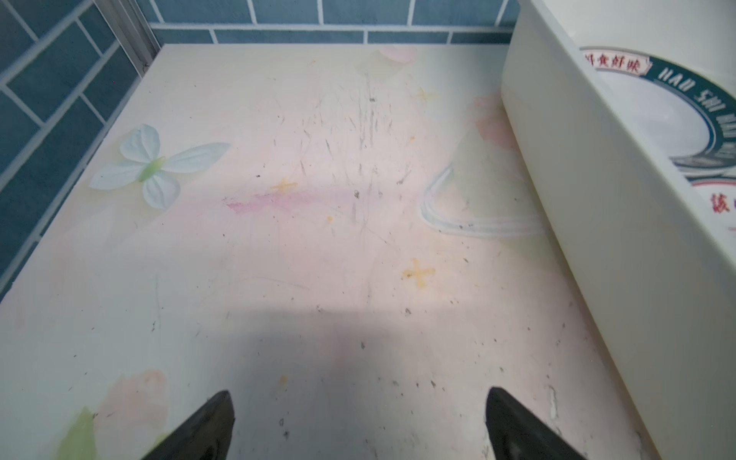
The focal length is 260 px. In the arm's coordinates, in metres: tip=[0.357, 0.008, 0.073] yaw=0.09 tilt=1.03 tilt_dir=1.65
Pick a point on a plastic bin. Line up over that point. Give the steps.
Plastic bin: pixel (597, 199)
Spot straight below the gripper: (352, 411)
Gap right in the image ≈ 0.144 m
Gap up in the image ≈ 0.097 m
Image right, in the arm's axes = (cos(yaw), sin(yaw)) = (cos(0.09), sin(0.09)) = (0.996, 0.090)
Image up, in the arm's axes = (-sin(yaw), cos(yaw)) = (-0.090, 0.996)
Move = gap right · image right + gap up · image up = 0.144 · (0.996, 0.090) + 0.097 · (-0.090, 0.996) = (0.135, 0.110) m
New position = tip + move = (0.357, 0.008) + (0.135, 0.110) = (0.492, 0.118) m
Distance to move = √(0.135² + 0.110²) = 0.174 m
Already lined up (within 0.02 m)? 0.174 ≥ 0.02, so no
